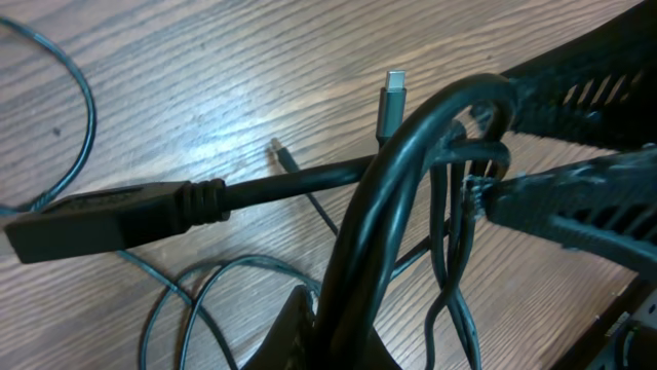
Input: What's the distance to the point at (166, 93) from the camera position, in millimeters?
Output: 239mm.
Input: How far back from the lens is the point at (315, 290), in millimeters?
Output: That's 268mm.
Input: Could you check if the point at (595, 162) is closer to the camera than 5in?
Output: Yep
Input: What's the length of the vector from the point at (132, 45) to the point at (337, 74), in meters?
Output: Just about 0.156m.
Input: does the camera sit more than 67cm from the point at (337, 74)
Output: Nope
